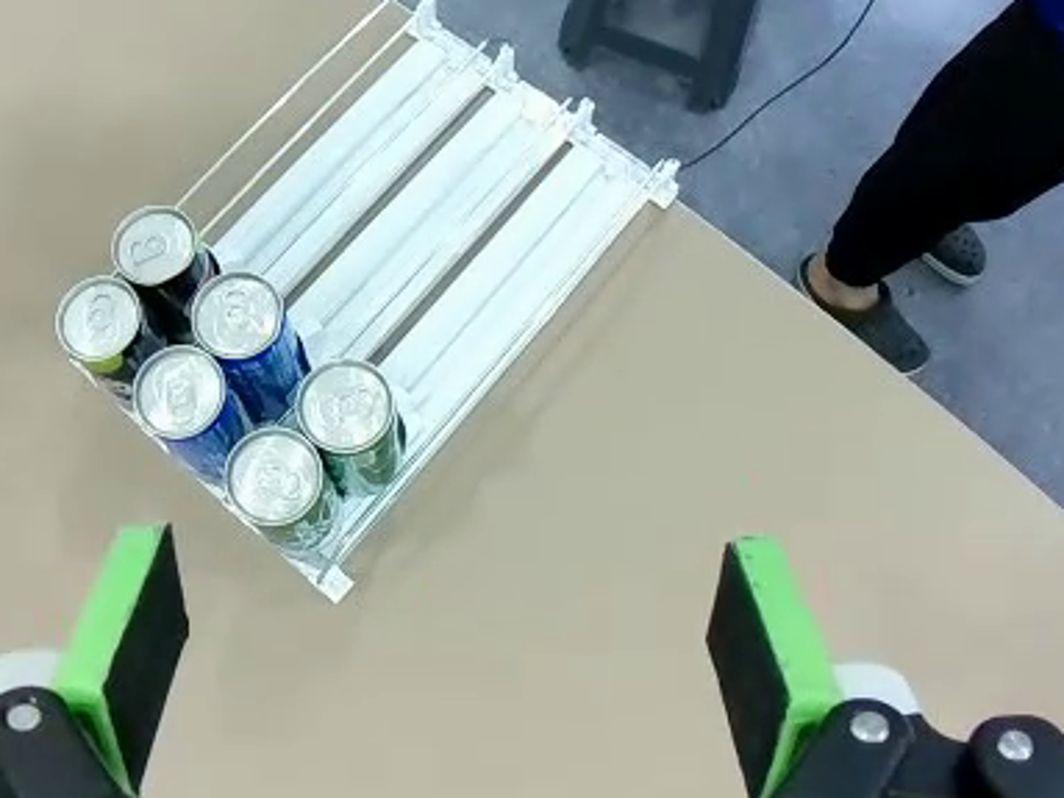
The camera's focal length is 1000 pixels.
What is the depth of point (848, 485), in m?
0.640
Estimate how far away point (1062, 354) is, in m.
1.620
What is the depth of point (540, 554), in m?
0.627
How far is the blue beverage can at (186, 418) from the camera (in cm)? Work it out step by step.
Real size ≈ 4.8 cm
Opposite edges: (164, 443), (224, 377)
Apparent size = sqrt((224 - 164)^2 + (443 - 377)^2) = 89 px
Distance from the camera = focal length * real size / apparent size = 1000 * 4.8 / 89 = 53.9 cm
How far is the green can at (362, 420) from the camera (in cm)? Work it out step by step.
Real size ≈ 4.8 cm
Opposite edges: (316, 450), (394, 400)
Apparent size = sqrt((394 - 316)^2 + (450 - 400)^2) = 93 px
Distance from the camera = focal length * real size / apparent size = 1000 * 4.8 / 93 = 51.6 cm
